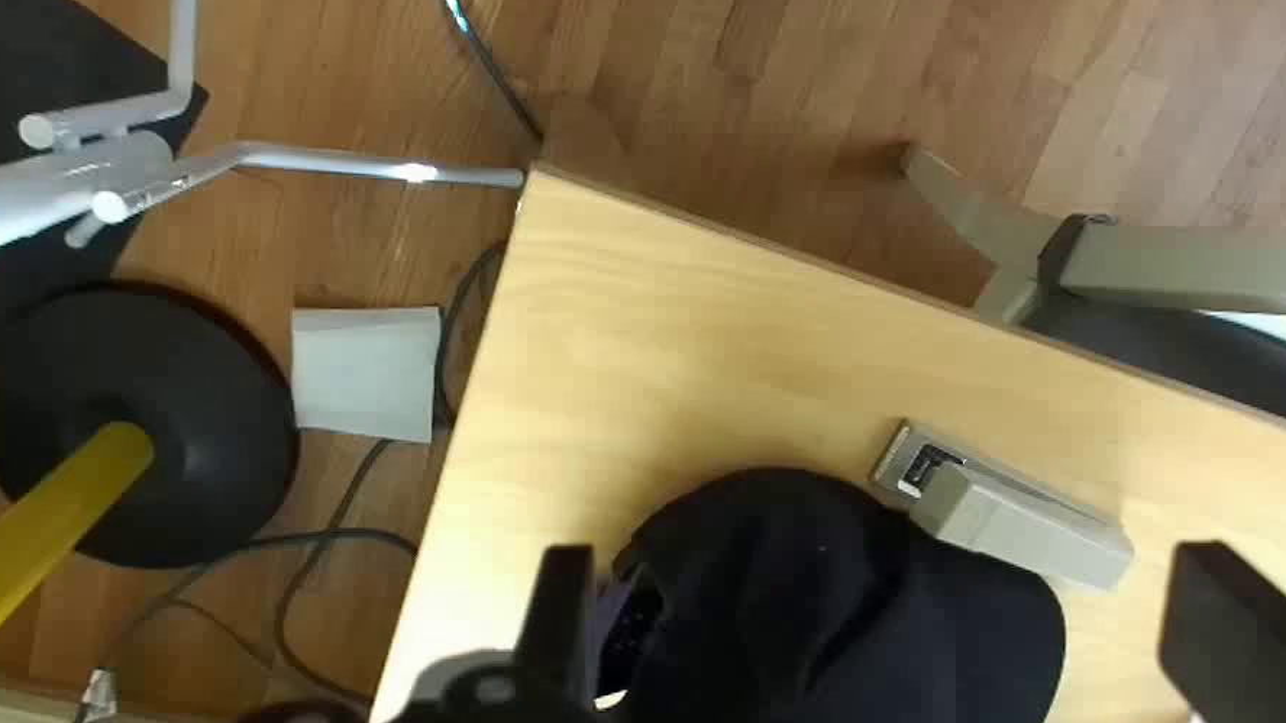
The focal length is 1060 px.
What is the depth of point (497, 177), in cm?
115.1
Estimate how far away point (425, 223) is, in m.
1.185
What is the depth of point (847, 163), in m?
1.208
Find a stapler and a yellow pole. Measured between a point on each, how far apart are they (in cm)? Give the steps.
Stapler: at (1011, 510), depth ≈ 49.6 cm
Yellow pole: at (42, 533), depth ≈ 97.1 cm
Gap in the image plane ≈ 73.9 cm
Depth gap = 97.1 − 49.6 = 47.5 cm
Distance = √(gap in the image plane² + depth gap²) = √(73.9² + 47.5²) = 87.8 cm
